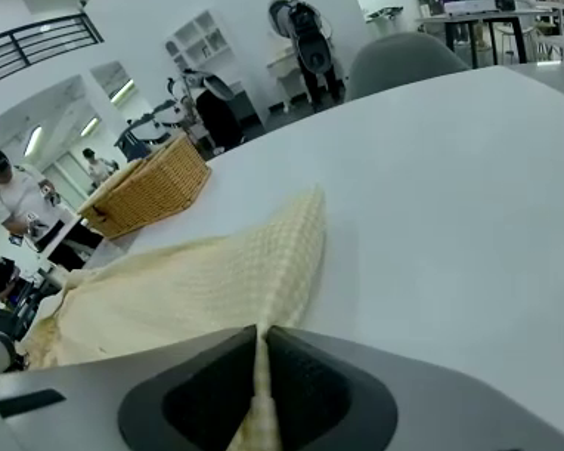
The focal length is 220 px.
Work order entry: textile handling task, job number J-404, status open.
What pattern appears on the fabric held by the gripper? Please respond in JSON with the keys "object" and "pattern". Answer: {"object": "cloth", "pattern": "small checks"}
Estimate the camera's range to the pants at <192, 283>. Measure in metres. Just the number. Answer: 0.18
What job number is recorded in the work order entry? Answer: J-404
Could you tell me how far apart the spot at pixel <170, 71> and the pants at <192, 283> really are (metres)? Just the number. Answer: 4.24
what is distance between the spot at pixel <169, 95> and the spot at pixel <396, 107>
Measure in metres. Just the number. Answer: 4.28
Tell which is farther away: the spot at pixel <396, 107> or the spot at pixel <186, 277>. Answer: spot at pixel <396, 107>
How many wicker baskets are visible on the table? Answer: One basket
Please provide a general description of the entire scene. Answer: The photograph shows a tilted view of a white tabletop, with a pale yellow cloth pinched between two dark gripper fingers in the foreground. A woven basket rests near the far edge of the table. Behind it is a bright indoor room with white walls, a grey chair, various pieces of equipment and people in light-coloured tops.
